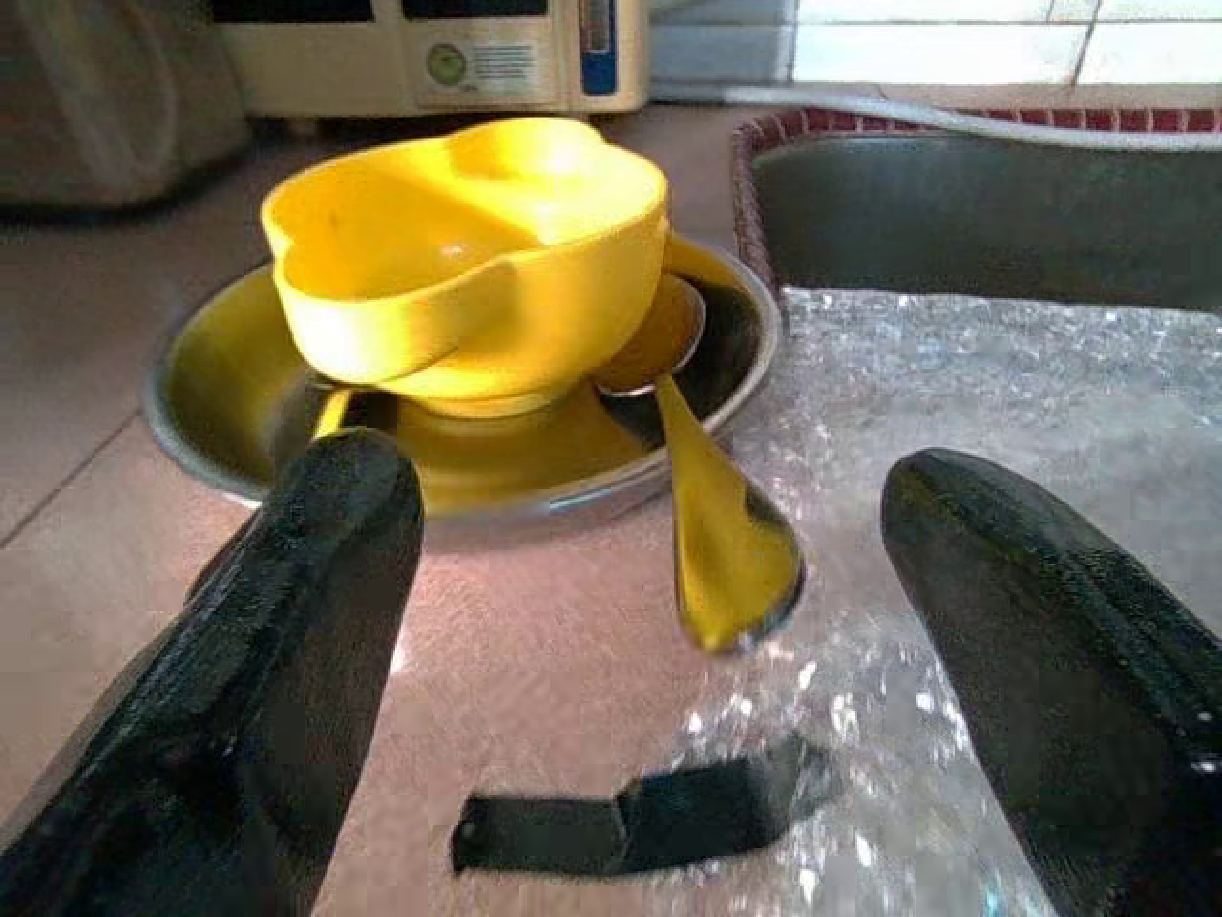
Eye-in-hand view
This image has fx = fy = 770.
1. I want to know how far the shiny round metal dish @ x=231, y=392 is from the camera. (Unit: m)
0.202
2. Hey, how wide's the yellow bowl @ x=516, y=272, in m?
0.095
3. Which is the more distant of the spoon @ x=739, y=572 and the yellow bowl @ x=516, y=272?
yellow bowl
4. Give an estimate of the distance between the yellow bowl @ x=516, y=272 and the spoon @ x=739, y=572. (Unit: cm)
8.2
